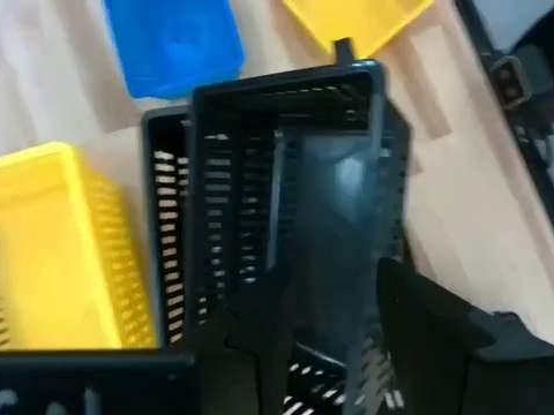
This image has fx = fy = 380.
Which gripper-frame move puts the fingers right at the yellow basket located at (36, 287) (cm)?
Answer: Left by 18.4 centimeters, then down by 7.5 centimeters, then forward by 11.5 centimeters
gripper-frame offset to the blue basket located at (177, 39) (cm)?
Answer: Left by 14.6 centimeters, then up by 9.3 centimeters, then forward by 34.9 centimeters
